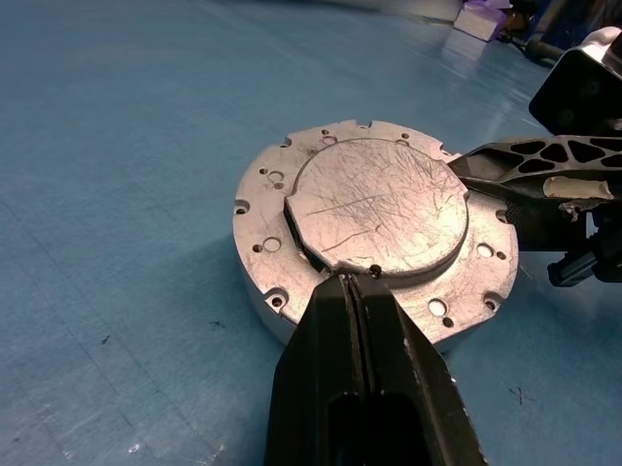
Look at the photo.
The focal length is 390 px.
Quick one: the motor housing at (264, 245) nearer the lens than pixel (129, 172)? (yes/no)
yes

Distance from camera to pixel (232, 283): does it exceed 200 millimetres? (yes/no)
no

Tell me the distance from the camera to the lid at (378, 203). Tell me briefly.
It's roughly 123 millimetres from the lens.

